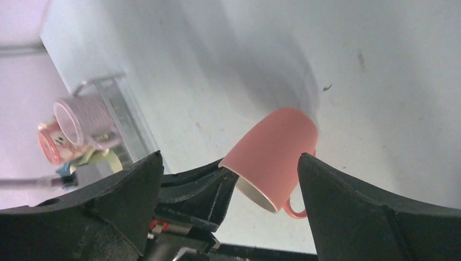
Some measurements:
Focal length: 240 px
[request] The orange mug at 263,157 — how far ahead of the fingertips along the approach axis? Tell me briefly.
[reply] Approximately 4.5 cm.
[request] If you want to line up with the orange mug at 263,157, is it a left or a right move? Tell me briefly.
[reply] right
